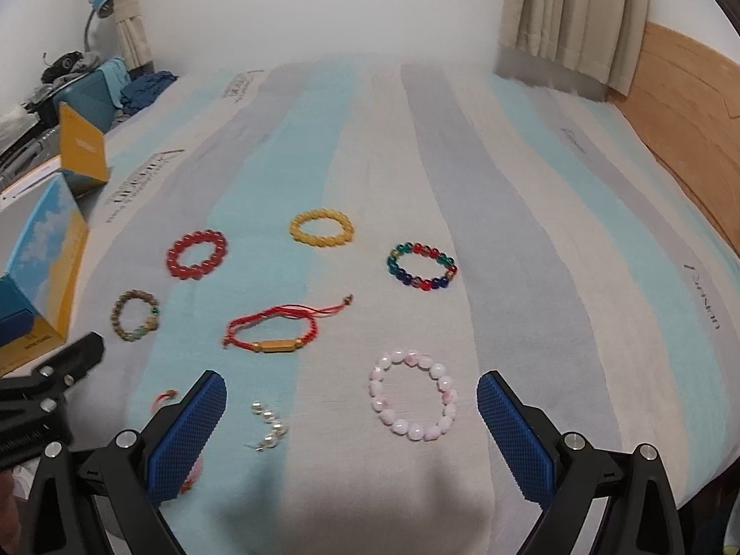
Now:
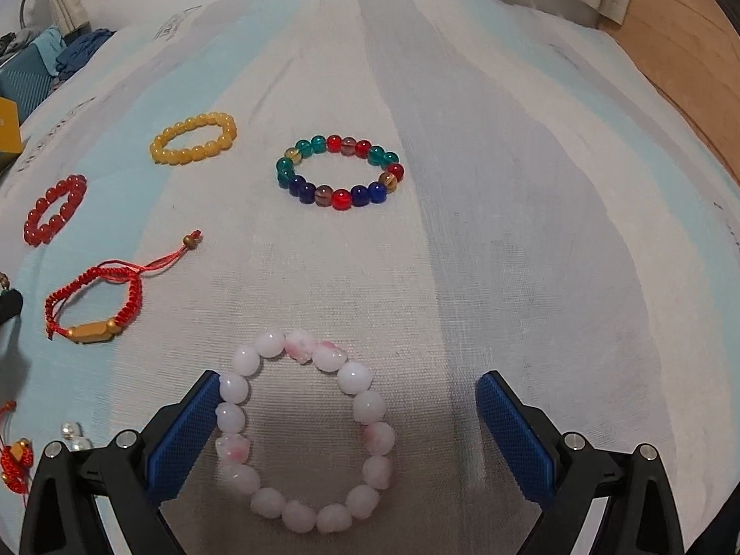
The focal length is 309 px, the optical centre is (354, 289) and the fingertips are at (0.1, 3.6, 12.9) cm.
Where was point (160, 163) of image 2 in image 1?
[301, 242]
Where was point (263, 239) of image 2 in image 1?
[386, 303]
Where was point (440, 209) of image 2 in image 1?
[477, 292]
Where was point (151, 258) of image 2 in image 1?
[321, 306]
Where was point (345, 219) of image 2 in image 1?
[428, 295]
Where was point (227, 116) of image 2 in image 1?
[343, 215]
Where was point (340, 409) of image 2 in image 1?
[431, 385]
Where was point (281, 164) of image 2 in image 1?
[390, 260]
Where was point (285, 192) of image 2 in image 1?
[394, 277]
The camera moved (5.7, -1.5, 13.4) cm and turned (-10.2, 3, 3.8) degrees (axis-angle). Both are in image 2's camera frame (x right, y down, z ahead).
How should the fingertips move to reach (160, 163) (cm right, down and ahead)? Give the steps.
Same point in image 1: (301, 242)
Lens distortion: too large to triangulate
Depth by eye ≈ 17.3 cm
Right of the camera ≈ -13.6 cm
Down from the camera ≈ -8.9 cm
Offset = (right, down, depth) - fingertips = (-13.6, -8.9, 17.3) - (0.1, 3.6, 12.9) = (-13.7, -12.5, 4.4) cm
Between the fingers? no
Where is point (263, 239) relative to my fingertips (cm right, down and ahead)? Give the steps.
Same point in image 1: (386, 303)
Lens distortion: small
Without the rotation = (386, 303) rotated by (10.2, -3, -3.8) degrees = (369, 246)
Disparity in x = 369 - 263 = 106 px
Pixels from centre = 369 - 354 = 15 px
Depth = (focal length * move right - pixels from centre * move ahead) / disparity = (309 * 5.7 - 15 * 13.4) / 106 = (1761.3 - 201) / 106 = 1560.3 / 106 = 14.7 cm
Right of the camera ≈ -4.5 cm
Down from the camera ≈ -2.5 cm
Offset = (right, down, depth) - fingertips = (-4.5, -2.5, 14.7) - (0.1, 3.6, 12.9) = (-4.6, -6.1, 1.8) cm
Between the fingers? no
